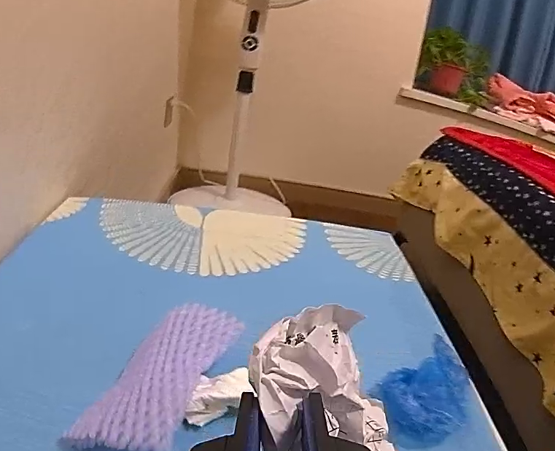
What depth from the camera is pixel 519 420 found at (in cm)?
56.8

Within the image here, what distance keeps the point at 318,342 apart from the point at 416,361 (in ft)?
0.920

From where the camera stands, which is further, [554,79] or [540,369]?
[554,79]

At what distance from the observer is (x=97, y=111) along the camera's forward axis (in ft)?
2.168

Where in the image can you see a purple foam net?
(155, 384)

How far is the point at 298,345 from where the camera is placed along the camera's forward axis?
12.6 centimetres

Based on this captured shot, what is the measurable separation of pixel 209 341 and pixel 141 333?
3.13 inches

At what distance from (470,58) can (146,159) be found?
1447 millimetres

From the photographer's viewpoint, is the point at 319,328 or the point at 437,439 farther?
the point at 437,439

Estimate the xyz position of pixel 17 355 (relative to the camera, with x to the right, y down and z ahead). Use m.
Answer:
(-0.200, 0.092, 0.293)

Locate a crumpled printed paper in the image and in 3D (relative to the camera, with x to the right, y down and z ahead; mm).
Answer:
[316, 380], at (11, 44, 122)

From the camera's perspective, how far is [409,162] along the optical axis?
163.8 centimetres

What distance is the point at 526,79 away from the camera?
2.061m

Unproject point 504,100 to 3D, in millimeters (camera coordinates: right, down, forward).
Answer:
(938, -558, 1674)

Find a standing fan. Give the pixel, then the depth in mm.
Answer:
[251, 41], 1236 mm

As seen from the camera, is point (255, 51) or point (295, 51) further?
point (295, 51)

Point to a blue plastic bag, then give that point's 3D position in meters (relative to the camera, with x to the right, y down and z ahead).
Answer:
(425, 398), at (0.106, 0.121, 0.291)

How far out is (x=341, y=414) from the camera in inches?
4.61

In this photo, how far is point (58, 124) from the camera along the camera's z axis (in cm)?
51.8

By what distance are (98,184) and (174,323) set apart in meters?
0.484

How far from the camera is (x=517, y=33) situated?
6.481ft

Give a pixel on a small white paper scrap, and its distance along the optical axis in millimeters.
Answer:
(214, 395), 278 millimeters
